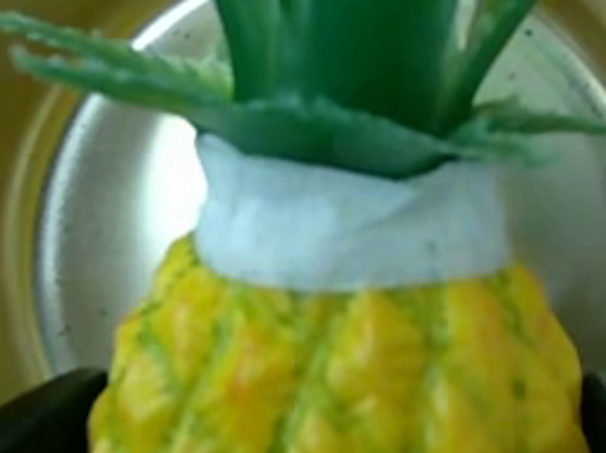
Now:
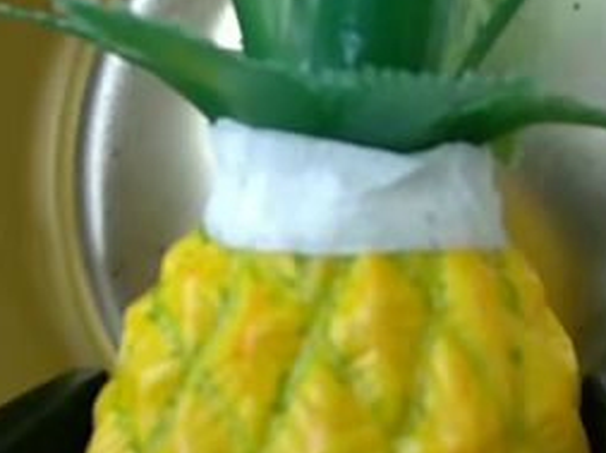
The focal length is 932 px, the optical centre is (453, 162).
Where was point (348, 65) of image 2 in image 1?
moved
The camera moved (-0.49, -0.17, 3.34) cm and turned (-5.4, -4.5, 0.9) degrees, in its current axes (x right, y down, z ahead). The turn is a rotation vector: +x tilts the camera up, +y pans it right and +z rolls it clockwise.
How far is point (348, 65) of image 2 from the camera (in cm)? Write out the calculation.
Same point in image 1: it moved, so can't triangulate
Estimated depth: about 9.3 cm
